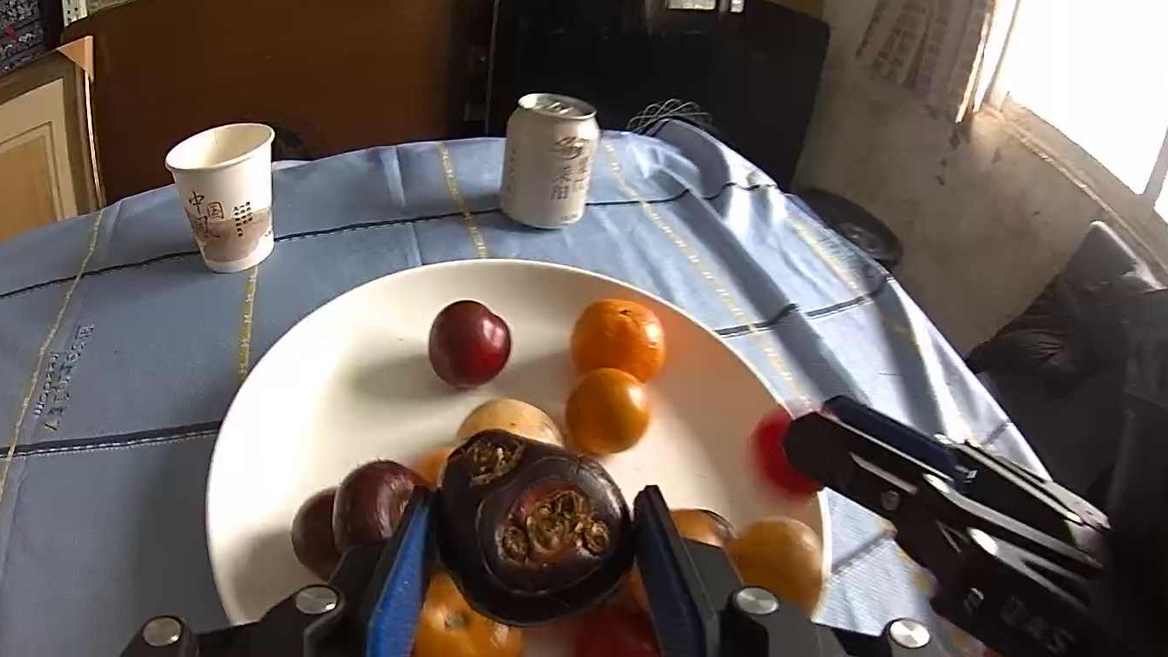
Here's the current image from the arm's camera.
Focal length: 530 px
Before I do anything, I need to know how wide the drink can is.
about 2.5 inches

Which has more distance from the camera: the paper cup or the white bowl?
the paper cup

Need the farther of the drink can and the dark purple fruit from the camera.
the drink can

